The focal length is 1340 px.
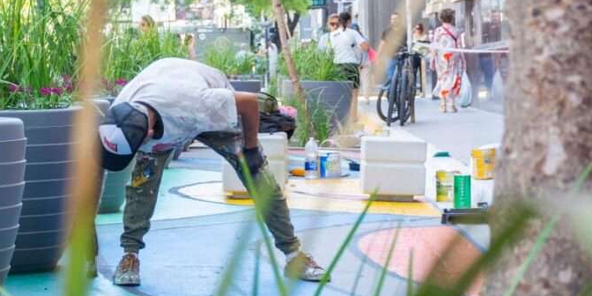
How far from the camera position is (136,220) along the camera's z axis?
6.43 m

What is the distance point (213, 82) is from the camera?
6413 millimetres

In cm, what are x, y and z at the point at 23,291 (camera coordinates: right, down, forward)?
(-120, 63, 584)

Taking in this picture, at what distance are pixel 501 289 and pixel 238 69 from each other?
17101 millimetres

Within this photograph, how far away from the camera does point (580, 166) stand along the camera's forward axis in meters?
1.71

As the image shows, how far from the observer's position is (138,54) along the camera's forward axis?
11.8 metres

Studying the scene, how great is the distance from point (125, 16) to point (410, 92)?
9760mm

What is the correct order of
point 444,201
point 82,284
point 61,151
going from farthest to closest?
1. point 444,201
2. point 61,151
3. point 82,284

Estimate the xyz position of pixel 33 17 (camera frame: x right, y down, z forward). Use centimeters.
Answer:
(-130, -65, 656)

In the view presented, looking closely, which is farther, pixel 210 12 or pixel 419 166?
pixel 210 12

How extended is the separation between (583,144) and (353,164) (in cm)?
1028

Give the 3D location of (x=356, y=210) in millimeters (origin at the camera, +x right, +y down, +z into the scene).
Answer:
(411, 425, 9184)

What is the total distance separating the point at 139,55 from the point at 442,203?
354 cm

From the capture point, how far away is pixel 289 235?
6.41 m

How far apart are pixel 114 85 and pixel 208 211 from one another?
1.23 metres

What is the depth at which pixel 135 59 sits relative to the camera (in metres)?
11.4

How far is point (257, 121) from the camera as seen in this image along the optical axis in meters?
6.33

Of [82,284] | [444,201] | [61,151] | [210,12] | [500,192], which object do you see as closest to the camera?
[82,284]

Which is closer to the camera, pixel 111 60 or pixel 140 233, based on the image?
pixel 140 233

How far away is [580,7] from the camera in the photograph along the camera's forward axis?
1.66m

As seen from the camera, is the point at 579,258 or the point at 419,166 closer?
the point at 579,258

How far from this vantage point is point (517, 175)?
1.72m

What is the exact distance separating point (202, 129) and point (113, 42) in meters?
4.03
